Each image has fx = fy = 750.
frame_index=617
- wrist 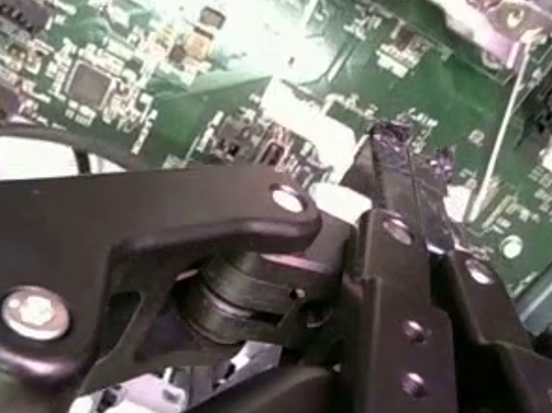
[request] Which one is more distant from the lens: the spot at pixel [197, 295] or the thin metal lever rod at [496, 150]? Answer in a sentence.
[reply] The thin metal lever rod at [496, 150] is deeper.
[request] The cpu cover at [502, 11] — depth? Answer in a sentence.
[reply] Its depth is about 20 cm.
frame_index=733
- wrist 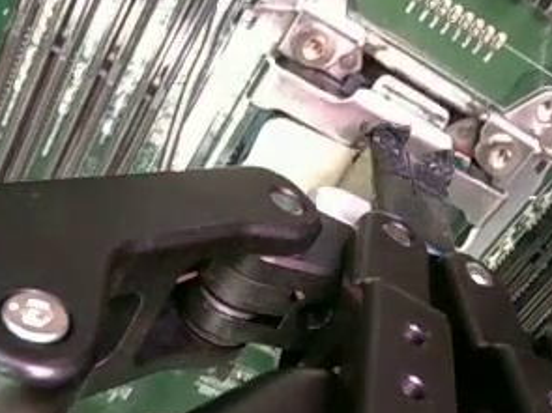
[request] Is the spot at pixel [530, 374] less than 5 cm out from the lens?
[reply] No
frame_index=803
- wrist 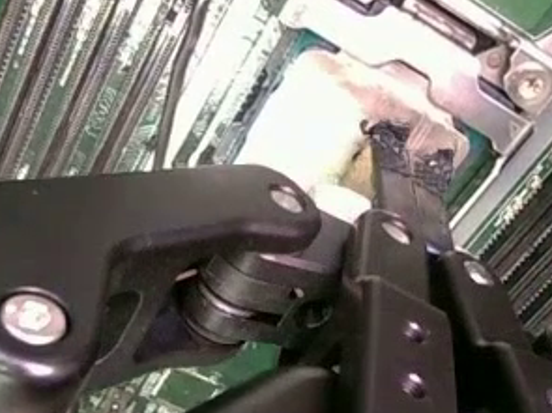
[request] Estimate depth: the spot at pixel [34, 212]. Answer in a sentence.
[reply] I'd say 9 cm.
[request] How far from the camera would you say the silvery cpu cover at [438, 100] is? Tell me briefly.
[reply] About 15 cm from the camera.
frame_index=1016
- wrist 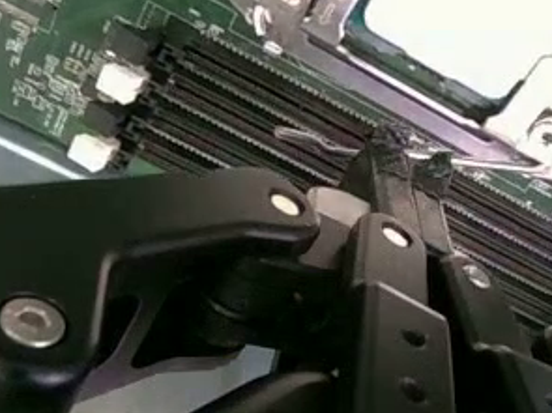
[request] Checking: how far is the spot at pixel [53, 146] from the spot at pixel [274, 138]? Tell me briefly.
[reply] Around 6 cm.
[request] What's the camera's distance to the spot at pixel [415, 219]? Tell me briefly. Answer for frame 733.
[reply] Looks like 13 cm.
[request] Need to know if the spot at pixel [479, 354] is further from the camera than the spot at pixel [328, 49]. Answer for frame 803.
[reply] No
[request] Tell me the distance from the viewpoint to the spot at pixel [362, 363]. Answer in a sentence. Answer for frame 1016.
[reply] That's 8 cm.
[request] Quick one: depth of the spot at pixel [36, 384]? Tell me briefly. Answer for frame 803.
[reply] About 7 cm.
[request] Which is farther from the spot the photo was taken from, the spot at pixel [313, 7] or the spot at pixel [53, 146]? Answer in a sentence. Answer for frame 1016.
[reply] That would be the spot at pixel [53, 146].
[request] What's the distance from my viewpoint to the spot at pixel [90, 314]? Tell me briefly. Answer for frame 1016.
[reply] Approximately 8 cm.
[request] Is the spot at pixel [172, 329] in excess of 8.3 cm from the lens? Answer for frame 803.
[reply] Yes
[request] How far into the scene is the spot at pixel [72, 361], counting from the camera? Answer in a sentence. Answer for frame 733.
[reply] The depth is 7 cm.
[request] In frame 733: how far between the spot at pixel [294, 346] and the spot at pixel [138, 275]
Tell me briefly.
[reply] About 3 cm apart.
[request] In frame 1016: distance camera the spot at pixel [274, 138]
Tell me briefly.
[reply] Maybe 19 cm.
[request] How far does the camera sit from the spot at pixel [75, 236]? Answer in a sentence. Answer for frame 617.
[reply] The camera is 8 cm from the spot at pixel [75, 236].
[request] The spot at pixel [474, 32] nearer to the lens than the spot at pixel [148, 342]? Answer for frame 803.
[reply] No
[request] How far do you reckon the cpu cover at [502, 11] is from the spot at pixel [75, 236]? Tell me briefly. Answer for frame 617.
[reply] About 16 cm.
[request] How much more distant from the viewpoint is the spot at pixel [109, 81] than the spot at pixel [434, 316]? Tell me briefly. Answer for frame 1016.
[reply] 7 cm behind.
